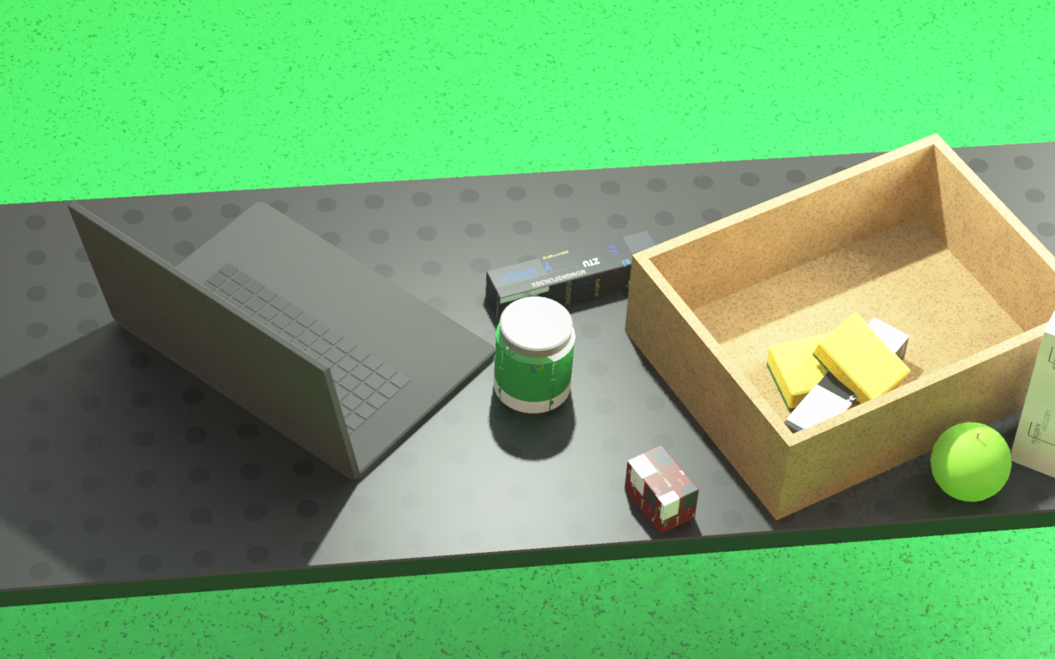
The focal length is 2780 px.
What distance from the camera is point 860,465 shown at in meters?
2.890

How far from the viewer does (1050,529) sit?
144.00 inches

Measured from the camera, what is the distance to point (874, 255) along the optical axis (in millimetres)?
3132

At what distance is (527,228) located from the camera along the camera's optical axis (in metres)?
3.140

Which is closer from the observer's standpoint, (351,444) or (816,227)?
(351,444)

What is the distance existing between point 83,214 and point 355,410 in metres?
0.355

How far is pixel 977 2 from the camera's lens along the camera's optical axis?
14.298ft

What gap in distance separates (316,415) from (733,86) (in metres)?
1.562

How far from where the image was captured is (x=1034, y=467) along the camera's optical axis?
293.2 centimetres

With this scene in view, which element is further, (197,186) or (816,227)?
(197,186)

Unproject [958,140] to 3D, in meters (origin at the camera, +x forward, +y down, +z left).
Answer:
(4.147, -0.283, -0.643)

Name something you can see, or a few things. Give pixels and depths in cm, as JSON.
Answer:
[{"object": "laptop", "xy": [309, 306], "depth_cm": 302.9}]

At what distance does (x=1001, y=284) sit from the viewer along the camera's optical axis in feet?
10.071

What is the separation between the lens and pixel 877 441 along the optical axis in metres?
2.872

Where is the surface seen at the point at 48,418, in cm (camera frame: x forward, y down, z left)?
(292.3, 9.3, 50.5)

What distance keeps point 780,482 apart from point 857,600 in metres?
0.775

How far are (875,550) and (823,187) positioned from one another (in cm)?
74.7

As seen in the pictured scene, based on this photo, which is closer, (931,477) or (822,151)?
(931,477)
